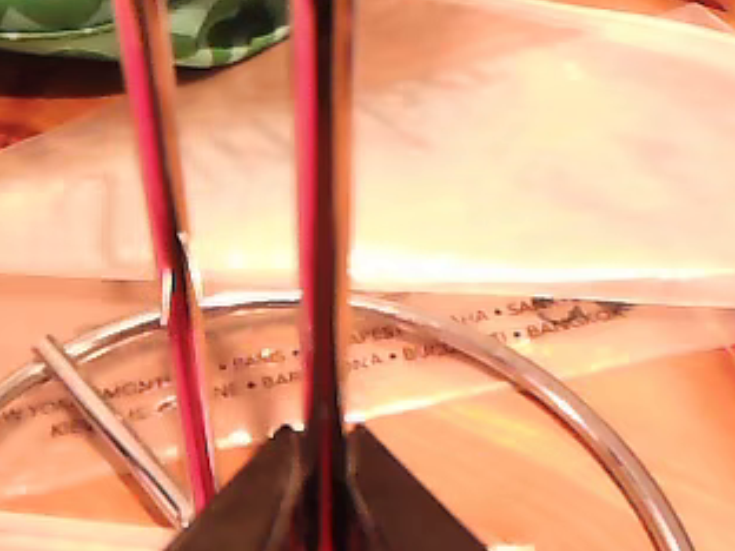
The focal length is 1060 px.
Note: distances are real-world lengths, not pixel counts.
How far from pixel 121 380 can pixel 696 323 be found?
0.110 meters

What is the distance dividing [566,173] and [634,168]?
1.4cm

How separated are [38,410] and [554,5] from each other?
16.7 centimetres

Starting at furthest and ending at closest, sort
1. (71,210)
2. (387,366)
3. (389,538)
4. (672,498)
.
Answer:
(71,210) > (387,366) > (672,498) > (389,538)

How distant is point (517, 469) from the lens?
18.7cm

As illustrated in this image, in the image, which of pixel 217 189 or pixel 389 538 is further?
pixel 217 189

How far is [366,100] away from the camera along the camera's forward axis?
257 millimetres

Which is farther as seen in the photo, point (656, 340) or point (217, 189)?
point (217, 189)

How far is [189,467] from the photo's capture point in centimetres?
18.8

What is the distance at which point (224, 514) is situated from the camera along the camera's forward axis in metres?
0.105

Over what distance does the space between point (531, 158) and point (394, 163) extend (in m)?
0.030

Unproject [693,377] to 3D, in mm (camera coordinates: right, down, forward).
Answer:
(59, 19, 199)

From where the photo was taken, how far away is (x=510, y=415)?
19.5 centimetres

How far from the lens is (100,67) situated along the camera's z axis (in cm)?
27.8

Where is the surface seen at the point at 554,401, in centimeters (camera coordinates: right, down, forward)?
(3.4, 2.3, 19.6)

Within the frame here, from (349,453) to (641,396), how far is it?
9.2cm

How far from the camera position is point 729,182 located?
0.228m

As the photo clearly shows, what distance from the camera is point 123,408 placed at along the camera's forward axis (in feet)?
0.655

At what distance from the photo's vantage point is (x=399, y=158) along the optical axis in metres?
0.240

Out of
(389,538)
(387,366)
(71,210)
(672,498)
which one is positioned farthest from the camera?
(71,210)

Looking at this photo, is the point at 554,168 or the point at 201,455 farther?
the point at 554,168

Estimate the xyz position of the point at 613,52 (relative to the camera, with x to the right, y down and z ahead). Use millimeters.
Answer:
(59, -54, 260)

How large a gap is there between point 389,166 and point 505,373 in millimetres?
60
